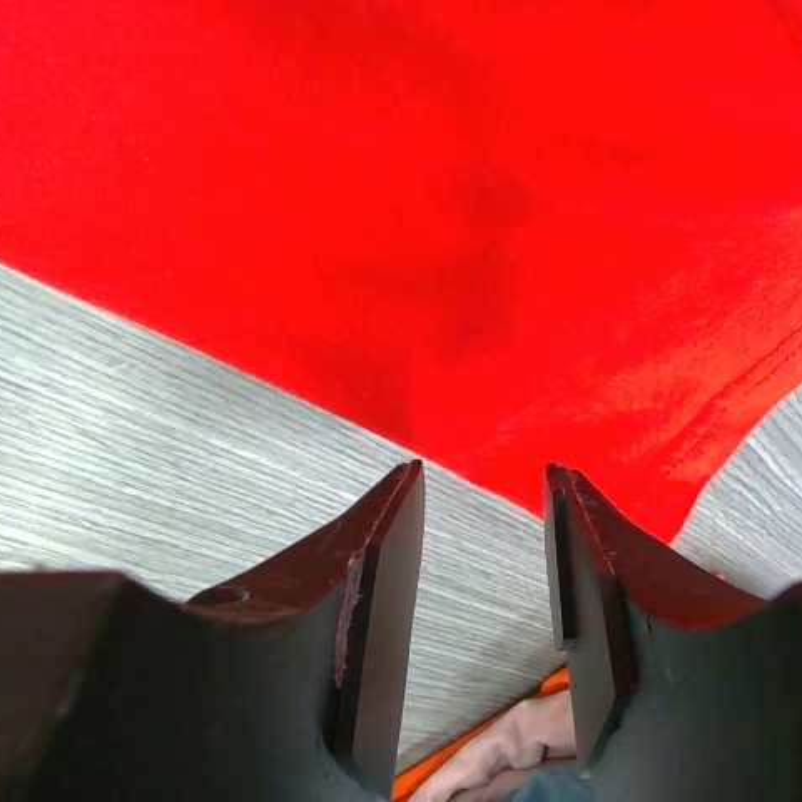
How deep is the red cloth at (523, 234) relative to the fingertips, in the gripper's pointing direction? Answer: Estimated 0.034 meters.
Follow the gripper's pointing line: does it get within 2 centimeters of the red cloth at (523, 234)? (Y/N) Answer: N
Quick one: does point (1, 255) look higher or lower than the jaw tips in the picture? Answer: Point (1, 255) is higher in the picture.
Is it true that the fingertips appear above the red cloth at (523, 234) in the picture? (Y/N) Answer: N.
